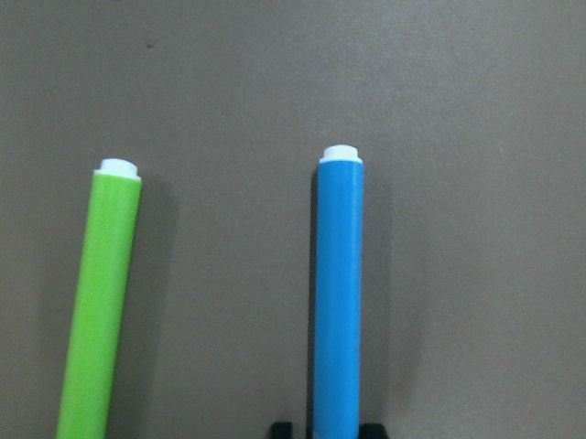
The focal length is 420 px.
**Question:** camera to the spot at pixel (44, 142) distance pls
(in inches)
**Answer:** 5.9in

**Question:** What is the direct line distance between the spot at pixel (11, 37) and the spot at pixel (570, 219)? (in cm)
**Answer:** 21.5cm

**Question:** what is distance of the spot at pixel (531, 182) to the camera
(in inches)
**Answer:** 6.1in

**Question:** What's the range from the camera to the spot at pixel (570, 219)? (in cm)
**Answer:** 15.6cm

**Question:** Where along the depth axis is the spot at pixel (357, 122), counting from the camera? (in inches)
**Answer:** 6.1in

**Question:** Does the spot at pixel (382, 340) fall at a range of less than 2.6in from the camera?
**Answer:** nope

